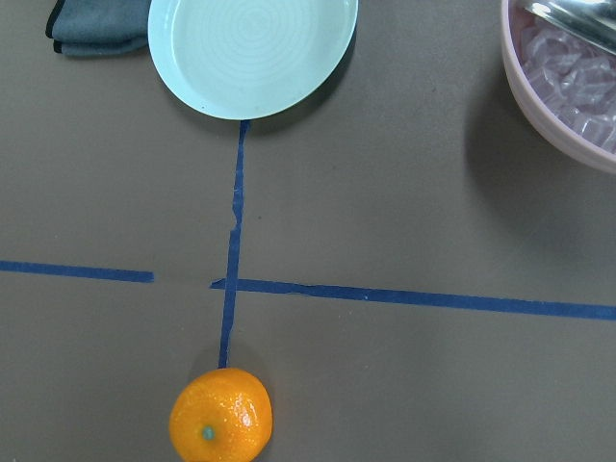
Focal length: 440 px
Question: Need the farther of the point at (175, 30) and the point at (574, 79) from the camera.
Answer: The point at (175, 30).

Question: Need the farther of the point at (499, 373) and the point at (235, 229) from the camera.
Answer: The point at (235, 229).

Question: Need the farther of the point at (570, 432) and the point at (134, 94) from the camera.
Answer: The point at (134, 94).

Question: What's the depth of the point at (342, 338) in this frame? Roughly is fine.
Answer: 35 centimetres.

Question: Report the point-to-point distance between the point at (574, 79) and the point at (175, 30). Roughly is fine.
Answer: 33 centimetres.

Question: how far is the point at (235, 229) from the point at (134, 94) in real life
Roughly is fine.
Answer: 16 centimetres.

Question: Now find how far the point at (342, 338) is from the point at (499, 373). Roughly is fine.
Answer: 12 centimetres.

